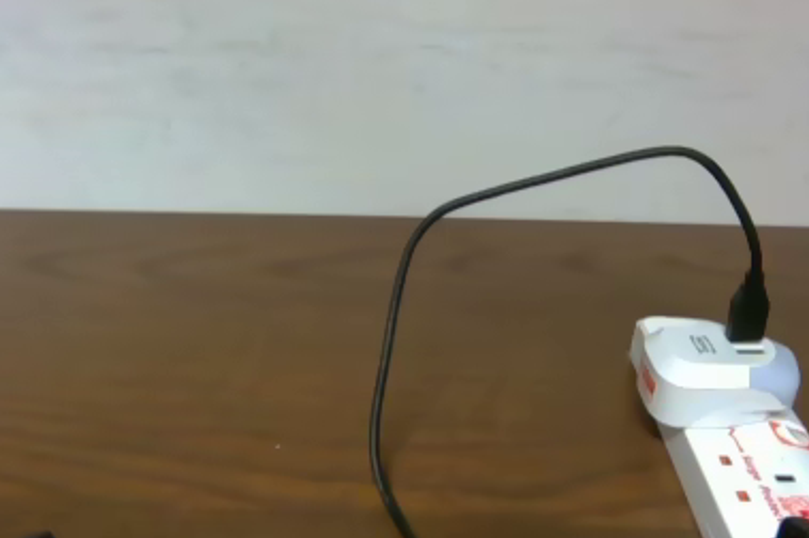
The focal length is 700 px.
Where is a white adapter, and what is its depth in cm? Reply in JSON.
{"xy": [716, 385], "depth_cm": 31.6}
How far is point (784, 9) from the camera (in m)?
0.505
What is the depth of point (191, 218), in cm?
60.9
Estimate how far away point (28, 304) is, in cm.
48.6
